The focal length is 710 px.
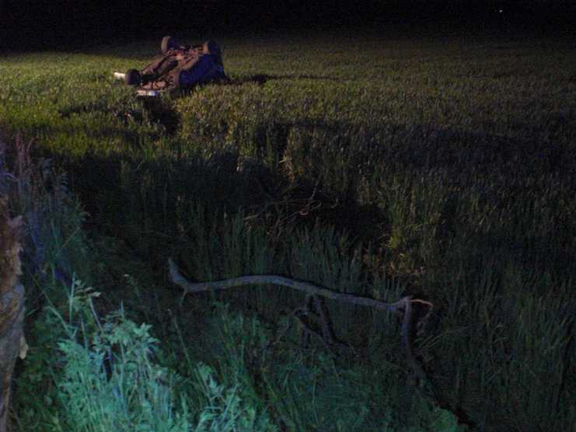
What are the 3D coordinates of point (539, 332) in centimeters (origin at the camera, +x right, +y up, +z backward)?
(93, -43, -262)

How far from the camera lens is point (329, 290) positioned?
2.69 meters

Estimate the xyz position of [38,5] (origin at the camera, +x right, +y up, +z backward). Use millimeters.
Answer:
(-15470, 13035, -44169)

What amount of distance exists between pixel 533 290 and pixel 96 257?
6.14 ft

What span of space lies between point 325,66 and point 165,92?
26.2 ft

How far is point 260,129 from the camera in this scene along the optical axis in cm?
715

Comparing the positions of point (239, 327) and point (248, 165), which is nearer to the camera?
point (239, 327)

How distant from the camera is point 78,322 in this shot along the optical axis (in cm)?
233

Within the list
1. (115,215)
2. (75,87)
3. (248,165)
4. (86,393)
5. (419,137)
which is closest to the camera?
(86,393)

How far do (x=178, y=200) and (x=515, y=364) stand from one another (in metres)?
1.97

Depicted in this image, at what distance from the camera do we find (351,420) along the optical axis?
7.55 feet

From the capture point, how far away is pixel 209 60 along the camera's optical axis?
481 inches

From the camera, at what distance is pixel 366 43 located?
89.9ft

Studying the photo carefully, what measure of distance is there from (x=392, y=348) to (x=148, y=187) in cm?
185

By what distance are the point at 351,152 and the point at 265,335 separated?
10.8 ft

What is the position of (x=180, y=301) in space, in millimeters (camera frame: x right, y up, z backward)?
(-403, -323, -2673)

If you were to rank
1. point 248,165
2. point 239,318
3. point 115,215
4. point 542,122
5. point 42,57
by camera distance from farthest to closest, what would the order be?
point 42,57 > point 542,122 > point 248,165 > point 115,215 > point 239,318

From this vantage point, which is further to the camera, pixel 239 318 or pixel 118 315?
pixel 239 318

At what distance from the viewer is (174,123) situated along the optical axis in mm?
8902

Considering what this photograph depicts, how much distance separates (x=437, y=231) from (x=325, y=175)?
157cm

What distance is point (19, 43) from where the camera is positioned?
104 ft

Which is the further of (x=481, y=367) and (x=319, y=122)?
(x=319, y=122)

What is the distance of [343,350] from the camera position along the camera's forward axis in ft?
9.03
